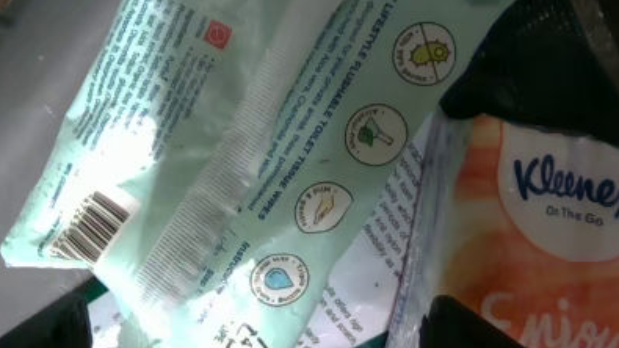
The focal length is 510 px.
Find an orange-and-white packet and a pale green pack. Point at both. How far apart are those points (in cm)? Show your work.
Orange-and-white packet: pixel (549, 215), depth ~ 10.3 cm
Pale green pack: pixel (204, 198), depth ~ 11.3 cm
Gap in the image plane ~ 7.1 cm
Depth gap = 11.3 - 10.3 = 1.0 cm
Distance = sqrt(gap in the image plane**2 + depth gap**2) = sqrt(7.1**2 + 1.0**2) = 7.2 cm
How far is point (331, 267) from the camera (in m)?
0.11
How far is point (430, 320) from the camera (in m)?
0.09
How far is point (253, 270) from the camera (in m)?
0.11
